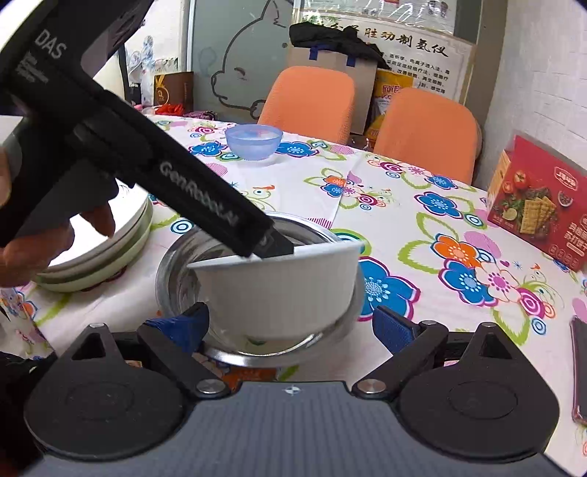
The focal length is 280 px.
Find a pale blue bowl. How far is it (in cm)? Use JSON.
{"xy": [253, 141], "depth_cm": 40.5}
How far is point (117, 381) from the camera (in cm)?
4.9
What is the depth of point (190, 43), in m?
1.436
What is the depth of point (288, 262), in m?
0.117
